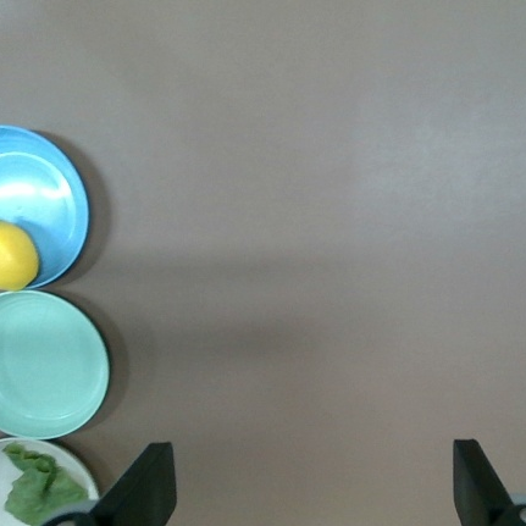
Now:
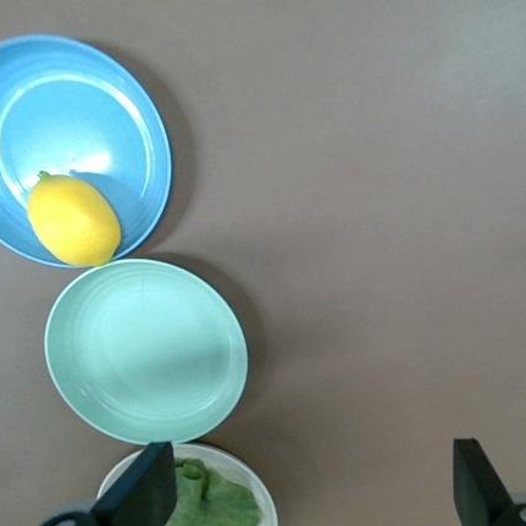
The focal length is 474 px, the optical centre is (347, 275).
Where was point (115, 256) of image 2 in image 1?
[29, 286]
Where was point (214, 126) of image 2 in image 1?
[126, 211]
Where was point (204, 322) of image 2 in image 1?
[83, 351]
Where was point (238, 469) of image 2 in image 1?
[80, 471]
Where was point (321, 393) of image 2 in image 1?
[162, 426]
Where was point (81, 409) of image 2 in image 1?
out of view
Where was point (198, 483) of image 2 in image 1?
[45, 476]
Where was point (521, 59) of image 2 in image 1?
[351, 218]
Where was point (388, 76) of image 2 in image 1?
[256, 207]
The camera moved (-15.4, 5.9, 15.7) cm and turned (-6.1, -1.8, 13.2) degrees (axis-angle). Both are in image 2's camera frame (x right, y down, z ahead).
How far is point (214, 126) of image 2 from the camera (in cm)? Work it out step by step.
Same point in image 1: (126, 211)
Lens distortion: small
Without the rotation = (126, 211) rotated by (6.1, 1.8, -13.2) degrees = (126, 211)
Shift in x = 126 - 214 = -88 px
Pixels from centre = 126 - 347 = -221 px
Depth = (focal length * move right - pixels from centre * move ahead) / shift = (474 * (-15.4) - (-221) * 15.7) / (-88) = (-7299.6 - (-3469.7)) / (-88) = -3829.9 / (-88) = 43.5 cm
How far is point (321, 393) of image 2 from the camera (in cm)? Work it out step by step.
Same point in image 1: (162, 426)
Lens distortion: small
Without the rotation = (162, 426) rotated by (6.1, 1.8, -13.2) degrees = (216, 406)
Shift in x = 216 - 321 = -105 px
Pixels from centre = 216 - 347 = -131 px
Depth = (focal length * move right - pixels from centre * move ahead) / shift = (474 * (-15.4) - (-131) * 15.7) / (-105) = (-7299.6 - (-2056.7)) / (-105) = -5242.9 / (-105) = 49.9 cm
